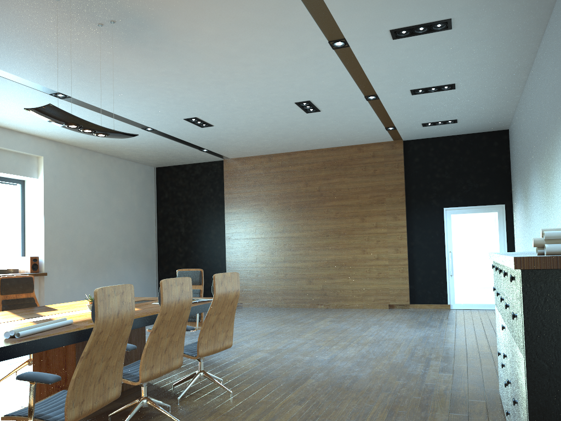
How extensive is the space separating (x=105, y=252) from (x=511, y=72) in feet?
29.1

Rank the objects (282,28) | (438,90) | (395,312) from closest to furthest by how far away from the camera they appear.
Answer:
(282,28) < (438,90) < (395,312)

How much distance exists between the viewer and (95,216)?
1091 centimetres

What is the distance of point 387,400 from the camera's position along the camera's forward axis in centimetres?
415

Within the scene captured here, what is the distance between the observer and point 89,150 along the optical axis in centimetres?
1082

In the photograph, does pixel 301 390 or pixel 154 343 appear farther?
pixel 301 390

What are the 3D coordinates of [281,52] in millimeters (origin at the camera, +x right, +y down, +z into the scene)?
(17, -2184, 5873)

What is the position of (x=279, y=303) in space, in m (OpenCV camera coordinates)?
(-0.03, 1.69, 11.58)

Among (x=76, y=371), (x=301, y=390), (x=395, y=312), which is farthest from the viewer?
(x=395, y=312)

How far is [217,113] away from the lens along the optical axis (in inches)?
328

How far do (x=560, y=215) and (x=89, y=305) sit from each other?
16.1 ft

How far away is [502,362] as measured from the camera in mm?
3601

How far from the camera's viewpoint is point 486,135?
10186mm

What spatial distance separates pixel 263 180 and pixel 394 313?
4.43m

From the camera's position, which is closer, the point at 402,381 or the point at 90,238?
the point at 402,381

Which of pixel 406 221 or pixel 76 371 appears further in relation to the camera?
pixel 406 221

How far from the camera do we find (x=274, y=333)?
309 inches

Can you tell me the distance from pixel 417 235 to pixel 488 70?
456 centimetres

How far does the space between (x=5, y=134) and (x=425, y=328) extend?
8145 mm

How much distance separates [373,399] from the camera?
4180 millimetres

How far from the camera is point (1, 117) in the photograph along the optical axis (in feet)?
26.7

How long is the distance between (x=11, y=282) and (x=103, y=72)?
288 centimetres

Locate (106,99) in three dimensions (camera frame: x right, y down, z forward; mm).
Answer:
(-2657, -2037, 7412)
